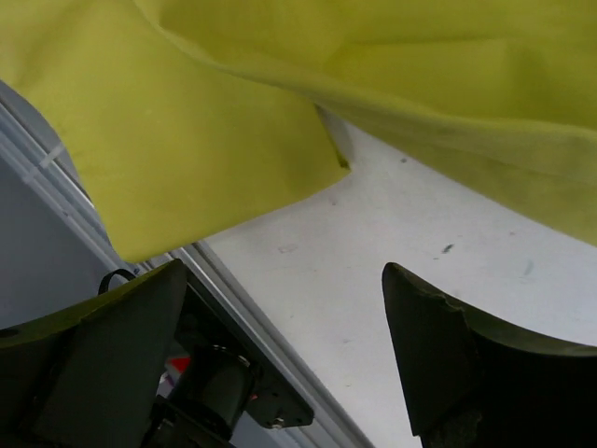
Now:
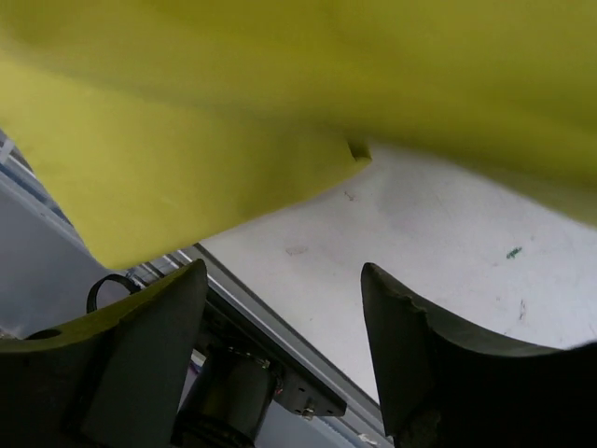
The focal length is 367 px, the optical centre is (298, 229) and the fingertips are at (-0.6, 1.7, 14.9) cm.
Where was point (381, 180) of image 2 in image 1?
[356, 188]
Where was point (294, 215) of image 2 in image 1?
[287, 216]
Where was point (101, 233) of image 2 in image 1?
[125, 227]
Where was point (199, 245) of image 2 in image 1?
[198, 244]
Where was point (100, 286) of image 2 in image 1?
[109, 279]
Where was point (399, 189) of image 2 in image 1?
[370, 197]
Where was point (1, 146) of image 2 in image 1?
[48, 152]
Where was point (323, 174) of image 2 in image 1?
[315, 181]
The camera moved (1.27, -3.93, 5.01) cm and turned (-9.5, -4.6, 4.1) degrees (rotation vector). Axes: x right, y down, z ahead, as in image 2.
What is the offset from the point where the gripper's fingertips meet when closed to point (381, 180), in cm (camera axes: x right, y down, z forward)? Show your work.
Same point in image 1: (356, 188)
Lens distortion: small
With the camera's turn undone = (356, 188) rotated by (9.5, 4.6, -4.1) degrees = (384, 118)
Shift in y = 118 - 180 = -62 px
Pixels from centre = 118 - 229 = -111 px
Depth = (focal length * move down - pixels from centre * move ahead) / shift = (367 * (-3.93) - (-111) * 5.01) / (-62) = (-1442.31 - (-556.11)) / (-62) = -886.2 / (-62) = 14.3 cm
Right of the camera = (x - centre x) * depth / focal length = (381 - 298) * 14.3 / 367 = 3.2 cm
Down from the camera = (y - centre y) * depth / focal length = (180 - 229) * 14.3 / 367 = -1.9 cm
From the fingertips = (right, down, depth) - fingertips = (3.2, -1.9, 14.3) - (-0.6, 1.7, 14.9) = (3.8, -3.6, -0.6) cm
Between the fingers? no
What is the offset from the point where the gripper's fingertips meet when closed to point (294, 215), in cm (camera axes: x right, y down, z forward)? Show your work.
Same point in image 1: (287, 216)
Lens distortion: small
With the camera's turn undone = (287, 216) rotated by (9.5, 4.6, -4.1) degrees = (313, 154)
Shift in y = 154 - 215 = -61 px
Pixels from centre = 154 - 229 = -75 px
Depth = (focal length * move down - pixels from centre * move ahead) / shift = (367 * (-3.93) - (-75) * 5.01) / (-61) = (-1442.31 - (-375.75)) / (-61) = -1066.56 / (-61) = 17.5 cm
Right of the camera = (x - centre x) * depth / focal length = (294 - 298) * 17.5 / 367 = -0.2 cm
Down from the camera = (y - centre y) * depth / focal length = (215 - 229) * 17.5 / 367 = -0.7 cm
From the fingertips = (right, down, depth) - fingertips = (-0.2, -0.7, 17.5) - (-0.6, 1.7, 14.9) = (0.4, -2.4, 2.6) cm
Between the fingers? no
